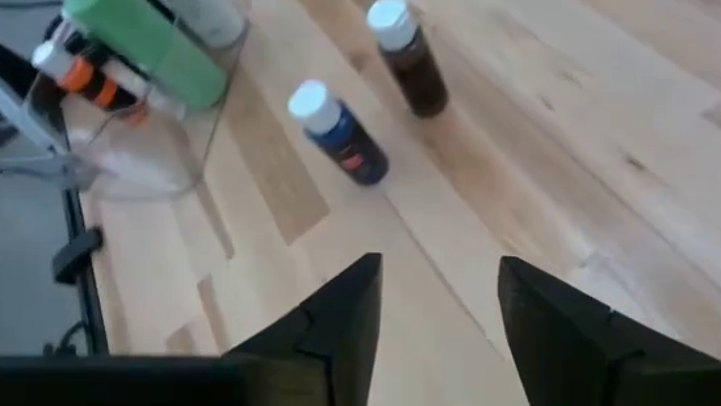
Using the dark paint bottle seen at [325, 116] as the anchor, which vertical direction in the image is the white cap seen at [392, 21]? Choose up or down.
[1] down
[2] up

2

Choose right or left: which side of the gripper is the dark paint bottle on in the image?
[1] left
[2] right

1

Which direction, right or left, takes the gripper closer to the white cap seen at [392, 21]?
[1] right
[2] left

2

Is advancing the gripper 0.4 m too little to take its fingertips up to the dark paint bottle?
[1] Yes
[2] No

2

